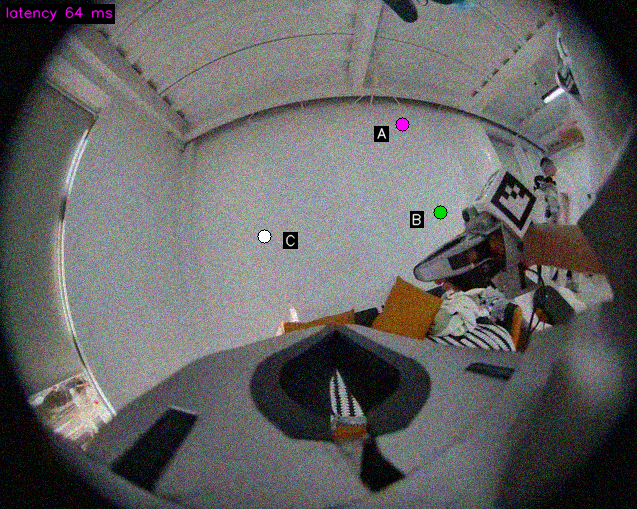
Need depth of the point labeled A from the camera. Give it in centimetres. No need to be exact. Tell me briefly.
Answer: That's 114 centimeters.
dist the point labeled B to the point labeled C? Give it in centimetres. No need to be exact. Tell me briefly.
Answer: About 150 centimeters.
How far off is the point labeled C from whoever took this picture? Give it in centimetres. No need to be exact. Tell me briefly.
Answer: Close to 109 centimeters.
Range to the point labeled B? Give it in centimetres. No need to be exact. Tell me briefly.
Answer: I'd say 110 centimeters.
